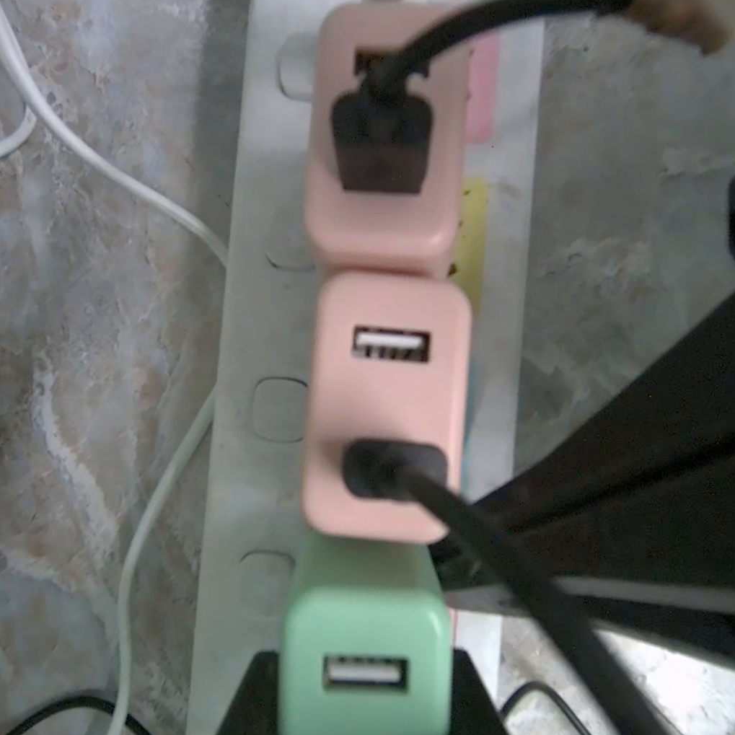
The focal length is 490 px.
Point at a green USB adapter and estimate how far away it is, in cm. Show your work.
Pixel: (365, 632)
Opposite edges: (278, 678), (451, 680)
Apparent size = √((451 - 278)² + (680 - 678)²) = 173 px
True size ≈ 2.3 cm
Distance from the camera = focal length · true size / apparent size = 490 · 2.3 / 173 = 6.5 cm
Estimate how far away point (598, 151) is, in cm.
15.0
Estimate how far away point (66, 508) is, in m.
0.157
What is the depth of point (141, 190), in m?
0.150
